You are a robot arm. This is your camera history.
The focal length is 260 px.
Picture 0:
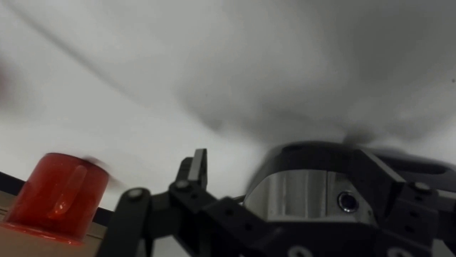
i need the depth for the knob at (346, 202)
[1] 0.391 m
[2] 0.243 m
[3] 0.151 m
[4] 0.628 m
[3]
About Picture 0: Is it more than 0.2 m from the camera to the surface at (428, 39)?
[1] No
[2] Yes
[1]
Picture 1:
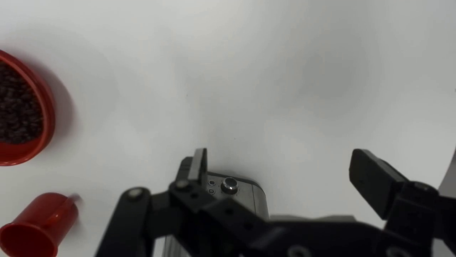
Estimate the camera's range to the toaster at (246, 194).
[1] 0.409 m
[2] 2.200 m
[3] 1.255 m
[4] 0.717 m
[1]
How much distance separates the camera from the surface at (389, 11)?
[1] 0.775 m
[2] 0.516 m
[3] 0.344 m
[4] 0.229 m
[3]
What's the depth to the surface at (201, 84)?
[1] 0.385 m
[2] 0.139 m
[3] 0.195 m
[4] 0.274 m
[1]
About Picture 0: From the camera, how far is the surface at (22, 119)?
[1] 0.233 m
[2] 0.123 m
[1]
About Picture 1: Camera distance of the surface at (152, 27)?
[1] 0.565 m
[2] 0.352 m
[2]
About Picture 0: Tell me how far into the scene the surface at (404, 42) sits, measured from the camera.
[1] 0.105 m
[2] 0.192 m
[1]
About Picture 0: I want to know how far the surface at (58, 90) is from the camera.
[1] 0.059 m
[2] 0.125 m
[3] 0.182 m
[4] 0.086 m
[3]
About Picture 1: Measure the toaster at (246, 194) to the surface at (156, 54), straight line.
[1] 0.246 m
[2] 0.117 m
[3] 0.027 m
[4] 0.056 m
[1]
